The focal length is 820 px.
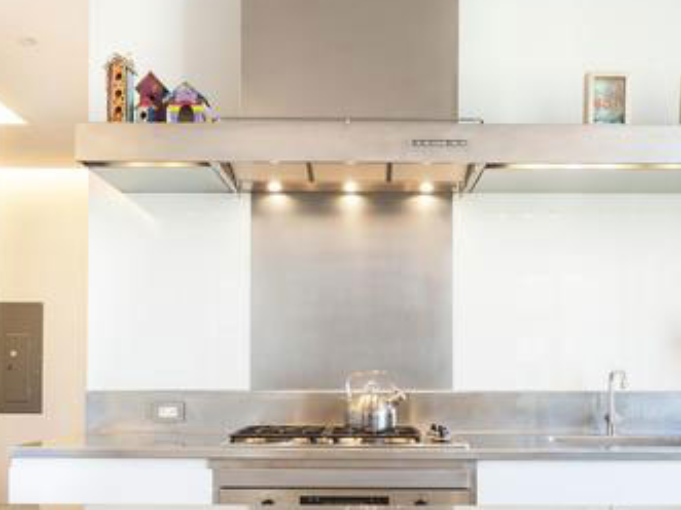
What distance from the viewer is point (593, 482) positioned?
93.5 inches

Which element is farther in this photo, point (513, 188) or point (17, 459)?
point (513, 188)

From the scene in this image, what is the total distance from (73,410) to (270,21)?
3894mm

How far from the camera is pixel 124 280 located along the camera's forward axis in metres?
3.09

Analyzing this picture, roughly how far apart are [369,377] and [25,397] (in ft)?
12.3

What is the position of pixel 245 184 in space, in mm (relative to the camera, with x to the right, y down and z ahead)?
(-344, -246, 3045)

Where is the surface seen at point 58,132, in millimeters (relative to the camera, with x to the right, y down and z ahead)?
(-1778, -748, 5342)

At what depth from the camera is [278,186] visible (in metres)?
3.10

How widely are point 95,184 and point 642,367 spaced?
2146 mm

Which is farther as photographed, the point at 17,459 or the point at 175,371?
the point at 175,371

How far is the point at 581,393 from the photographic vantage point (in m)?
2.96

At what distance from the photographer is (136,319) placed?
3.07 m

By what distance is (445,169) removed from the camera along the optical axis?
2743mm

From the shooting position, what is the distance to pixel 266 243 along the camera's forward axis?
3.12 meters

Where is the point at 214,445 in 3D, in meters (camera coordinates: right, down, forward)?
(-0.39, 0.60, 2.51)

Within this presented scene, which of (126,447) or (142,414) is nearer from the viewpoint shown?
(126,447)

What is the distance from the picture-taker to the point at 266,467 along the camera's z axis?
2384 millimetres

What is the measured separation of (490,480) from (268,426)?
35.3 inches

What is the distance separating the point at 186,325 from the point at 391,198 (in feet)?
2.98

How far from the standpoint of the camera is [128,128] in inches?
100

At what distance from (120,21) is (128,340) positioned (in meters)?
1.18
